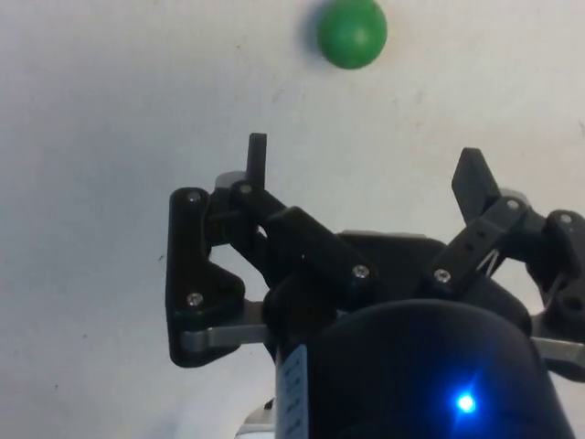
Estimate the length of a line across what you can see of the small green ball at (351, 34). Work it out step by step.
Real size ≈ 4.3 cm
Edge pixels: (314, 34), (387, 34)
Size in the image = 387 - 314 = 73 px
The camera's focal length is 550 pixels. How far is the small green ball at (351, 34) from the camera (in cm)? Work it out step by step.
Distance = focal length · real size / size in the image = 550 · 4.3 / 73 = 32.4 cm
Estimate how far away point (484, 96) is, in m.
0.397
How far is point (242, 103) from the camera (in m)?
0.390
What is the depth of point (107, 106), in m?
0.387
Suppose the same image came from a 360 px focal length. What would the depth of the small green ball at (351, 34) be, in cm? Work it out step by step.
Distance = focal length · real size / size in the image = 360 · 4.3 / 73 = 21.2 cm
